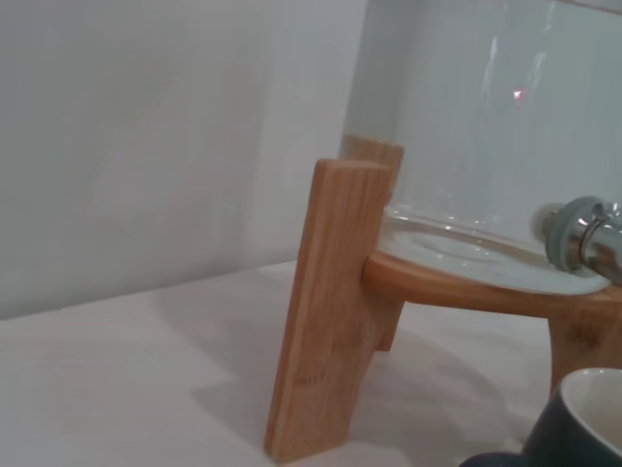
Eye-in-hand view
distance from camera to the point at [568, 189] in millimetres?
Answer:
Approximately 257 millimeters
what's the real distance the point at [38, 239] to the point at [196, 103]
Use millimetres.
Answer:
Approximately 144 millimeters
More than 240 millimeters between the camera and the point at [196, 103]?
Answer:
Yes
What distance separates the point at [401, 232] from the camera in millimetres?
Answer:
Approximately 279 millimeters
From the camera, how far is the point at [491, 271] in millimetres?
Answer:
Approximately 264 millimeters
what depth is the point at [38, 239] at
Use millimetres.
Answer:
Approximately 367 millimeters
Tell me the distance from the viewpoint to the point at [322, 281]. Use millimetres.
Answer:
Approximately 248 millimeters
